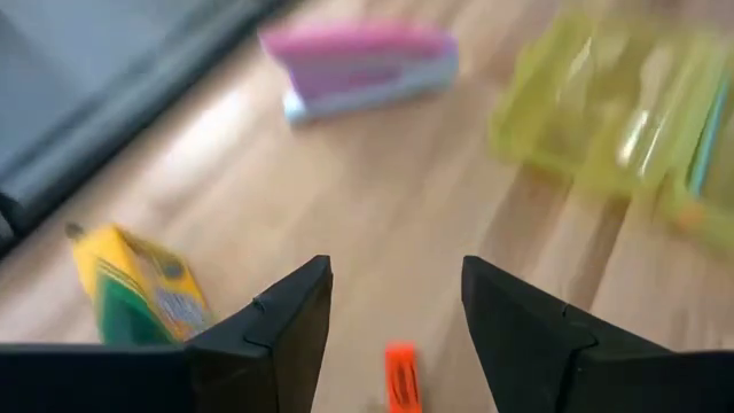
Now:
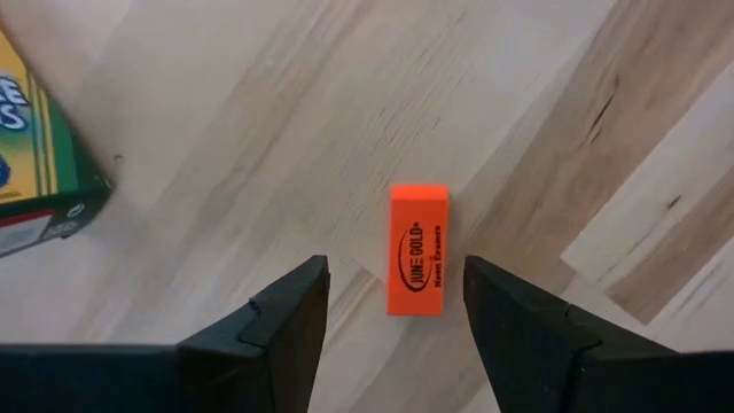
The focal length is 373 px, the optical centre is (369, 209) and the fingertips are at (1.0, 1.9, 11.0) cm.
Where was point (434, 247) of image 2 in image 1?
[412, 381]
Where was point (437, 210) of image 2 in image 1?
[410, 357]
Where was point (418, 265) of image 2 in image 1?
[404, 392]
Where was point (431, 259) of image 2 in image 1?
[411, 390]
